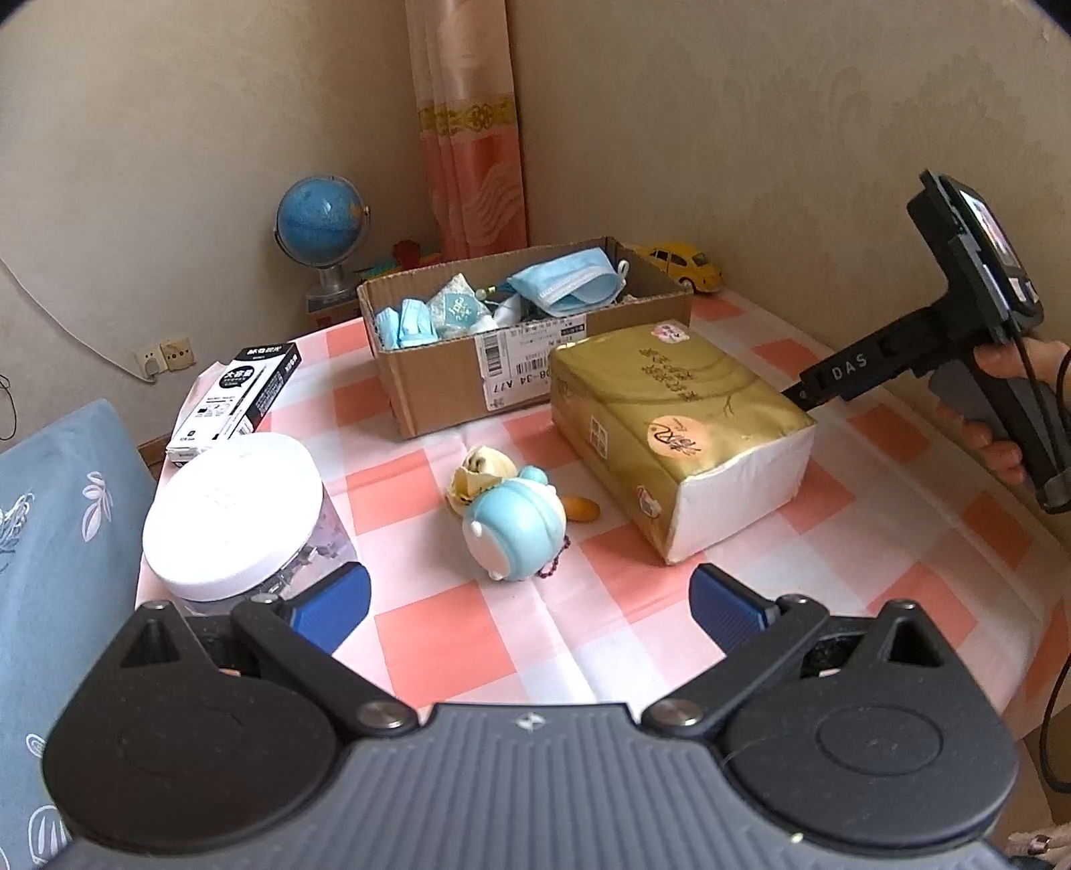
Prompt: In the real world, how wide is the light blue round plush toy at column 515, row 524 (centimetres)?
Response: I'd estimate 4.8 cm.

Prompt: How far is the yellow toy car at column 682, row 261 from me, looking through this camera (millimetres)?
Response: I'd say 481 mm.

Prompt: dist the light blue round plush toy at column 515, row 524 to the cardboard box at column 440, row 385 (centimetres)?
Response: Around 12.9 cm, point to point.

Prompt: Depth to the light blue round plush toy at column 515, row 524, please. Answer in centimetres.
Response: Approximately 21.6 cm.

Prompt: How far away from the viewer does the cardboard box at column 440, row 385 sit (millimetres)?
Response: 310 mm, roughly.

